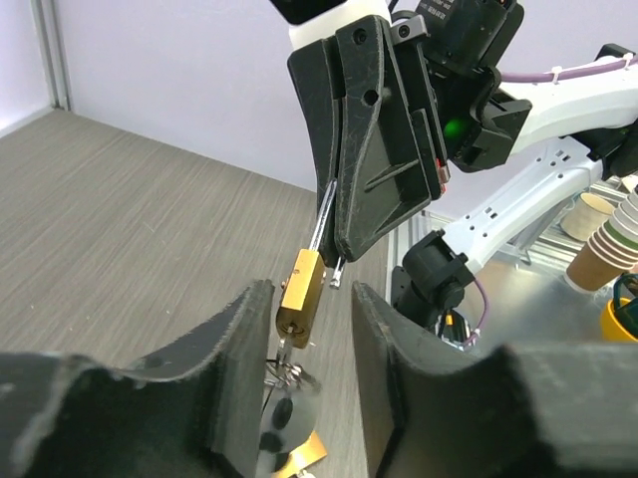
Which one is deeper in the image, the spot at pixel 178,366 or the spot at pixel 437,235? The spot at pixel 437,235
Which object lies further away from the lens, the spot at pixel 562,101 or the spot at pixel 89,278? The spot at pixel 89,278
The spot at pixel 71,65 or the spot at pixel 14,338: which one is nearer the camera? The spot at pixel 14,338
Distance of the spot at pixel 14,338 relative to the spot at pixel 228,181? About 421 mm
Guess how far the spot at pixel 228,181 is from the lens. About 746 mm
